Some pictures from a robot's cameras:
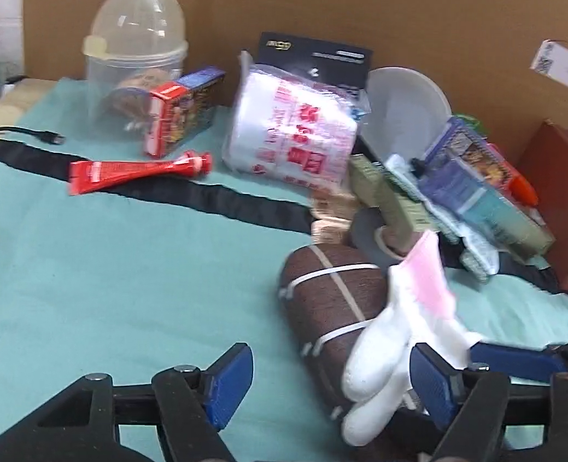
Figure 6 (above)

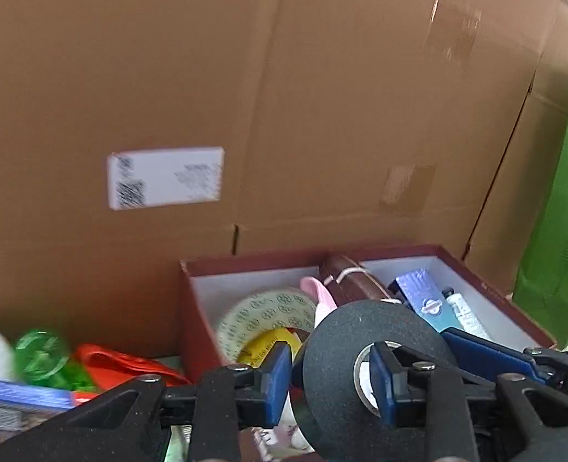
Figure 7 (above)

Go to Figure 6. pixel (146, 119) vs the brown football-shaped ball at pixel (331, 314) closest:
the brown football-shaped ball at pixel (331, 314)
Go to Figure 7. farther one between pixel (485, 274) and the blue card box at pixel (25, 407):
pixel (485, 274)
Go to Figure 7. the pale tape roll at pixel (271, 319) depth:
34 cm
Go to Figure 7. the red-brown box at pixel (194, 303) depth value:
27 cm
